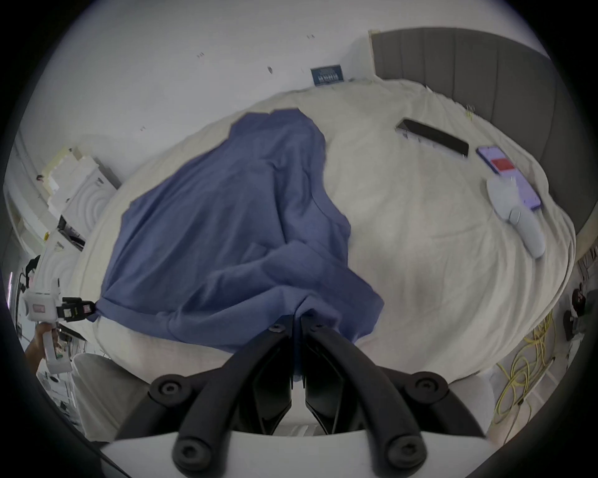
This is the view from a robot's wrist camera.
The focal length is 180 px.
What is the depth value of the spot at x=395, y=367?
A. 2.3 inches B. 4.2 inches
B

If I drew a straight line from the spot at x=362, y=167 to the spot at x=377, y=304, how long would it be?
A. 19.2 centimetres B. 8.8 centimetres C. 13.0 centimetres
A

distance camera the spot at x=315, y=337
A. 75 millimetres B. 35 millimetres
A

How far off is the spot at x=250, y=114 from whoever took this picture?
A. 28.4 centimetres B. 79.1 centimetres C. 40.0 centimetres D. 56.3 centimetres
C

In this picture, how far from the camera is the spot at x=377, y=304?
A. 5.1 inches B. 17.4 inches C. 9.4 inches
A

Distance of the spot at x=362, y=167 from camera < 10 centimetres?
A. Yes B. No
B

